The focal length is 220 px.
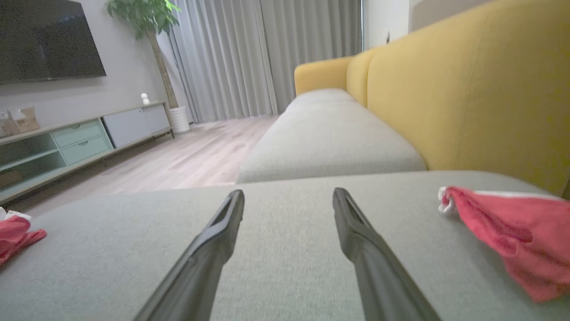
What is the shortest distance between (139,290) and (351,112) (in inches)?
42.73

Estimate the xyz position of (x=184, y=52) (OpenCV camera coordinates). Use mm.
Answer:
(-1638, -2029, 3505)

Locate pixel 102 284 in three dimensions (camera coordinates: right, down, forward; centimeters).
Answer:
(-22.4, 13.0, 25.9)

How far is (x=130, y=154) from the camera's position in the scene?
2547 millimetres

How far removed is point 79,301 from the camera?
241 mm

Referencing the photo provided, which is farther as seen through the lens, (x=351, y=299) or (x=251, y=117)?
(x=251, y=117)

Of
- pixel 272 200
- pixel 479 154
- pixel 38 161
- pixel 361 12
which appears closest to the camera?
pixel 272 200

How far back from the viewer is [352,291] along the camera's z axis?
211mm

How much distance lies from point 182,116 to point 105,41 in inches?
46.27

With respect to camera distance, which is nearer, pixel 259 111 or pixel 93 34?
pixel 93 34

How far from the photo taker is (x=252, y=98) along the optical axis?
3643 millimetres

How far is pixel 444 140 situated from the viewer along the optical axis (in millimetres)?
550

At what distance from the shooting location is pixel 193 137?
289.5 cm

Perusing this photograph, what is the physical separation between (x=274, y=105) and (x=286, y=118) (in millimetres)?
2552

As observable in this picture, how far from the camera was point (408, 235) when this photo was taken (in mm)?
269

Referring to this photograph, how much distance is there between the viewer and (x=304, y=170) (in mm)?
620

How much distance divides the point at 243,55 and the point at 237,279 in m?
3.803

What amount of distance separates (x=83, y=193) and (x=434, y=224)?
2217 millimetres

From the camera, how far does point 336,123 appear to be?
0.906 metres

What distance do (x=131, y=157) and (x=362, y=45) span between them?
11.011 feet

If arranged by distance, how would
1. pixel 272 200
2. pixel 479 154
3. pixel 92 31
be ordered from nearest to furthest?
1. pixel 272 200
2. pixel 479 154
3. pixel 92 31

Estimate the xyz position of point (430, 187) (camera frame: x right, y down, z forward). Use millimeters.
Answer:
(242, 15, 363)
